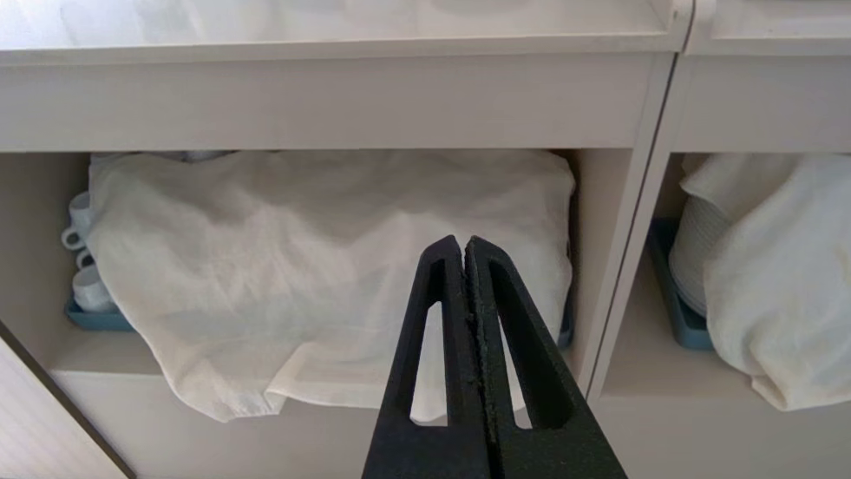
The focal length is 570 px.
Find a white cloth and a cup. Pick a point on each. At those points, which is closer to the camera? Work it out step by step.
White cloth: pixel (258, 246), depth ≈ 79.0 cm
Cup: pixel (73, 238), depth ≈ 90.7 cm
Compare the depths: 79.0 < 90.7
Answer: white cloth
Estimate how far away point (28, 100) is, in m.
0.53
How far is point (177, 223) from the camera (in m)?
0.82
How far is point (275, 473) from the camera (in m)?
1.05
